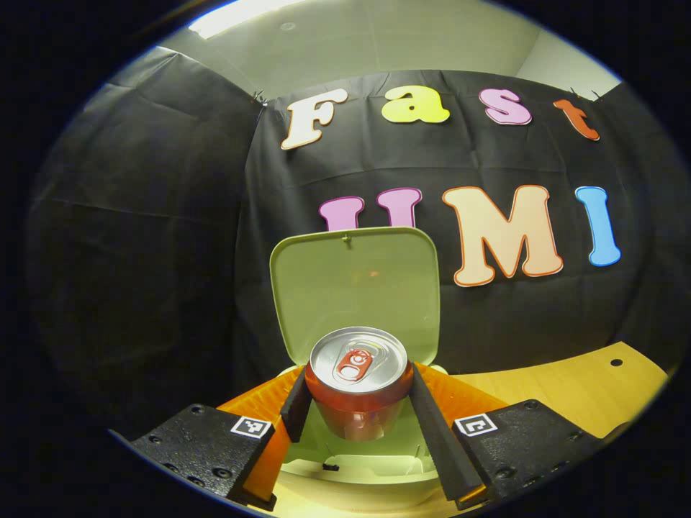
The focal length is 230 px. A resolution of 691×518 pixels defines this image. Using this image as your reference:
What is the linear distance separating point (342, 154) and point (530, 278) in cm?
70.4

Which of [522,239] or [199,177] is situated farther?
[199,177]

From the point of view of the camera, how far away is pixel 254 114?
0.759m

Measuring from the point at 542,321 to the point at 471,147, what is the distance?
0.630 meters

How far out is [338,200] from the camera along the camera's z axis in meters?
0.669

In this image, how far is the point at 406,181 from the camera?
0.597m

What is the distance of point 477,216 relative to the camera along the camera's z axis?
1.748ft

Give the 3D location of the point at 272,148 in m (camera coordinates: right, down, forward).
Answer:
(-0.288, -0.480, 0.761)

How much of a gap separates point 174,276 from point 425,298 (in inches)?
23.47

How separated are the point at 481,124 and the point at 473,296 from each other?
61.6 centimetres

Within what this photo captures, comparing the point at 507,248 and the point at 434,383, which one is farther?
the point at 507,248

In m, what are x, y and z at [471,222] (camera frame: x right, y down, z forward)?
(0.333, -0.112, 0.538)

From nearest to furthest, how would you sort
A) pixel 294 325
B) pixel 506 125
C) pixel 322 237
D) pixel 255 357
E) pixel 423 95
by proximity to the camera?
pixel 322 237 → pixel 294 325 → pixel 506 125 → pixel 423 95 → pixel 255 357

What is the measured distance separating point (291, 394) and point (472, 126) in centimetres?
82.4

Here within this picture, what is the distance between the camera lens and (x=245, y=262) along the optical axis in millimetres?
774

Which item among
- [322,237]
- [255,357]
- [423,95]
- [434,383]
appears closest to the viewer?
[434,383]

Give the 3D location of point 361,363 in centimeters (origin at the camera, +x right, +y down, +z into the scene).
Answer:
(0.8, 6.5, 11.5)

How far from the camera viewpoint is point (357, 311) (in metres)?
0.255

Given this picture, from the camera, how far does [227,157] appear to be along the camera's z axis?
666mm

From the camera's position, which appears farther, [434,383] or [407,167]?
[407,167]

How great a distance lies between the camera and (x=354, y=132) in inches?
25.70

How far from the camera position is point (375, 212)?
0.630 meters

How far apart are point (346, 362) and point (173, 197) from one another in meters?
0.635
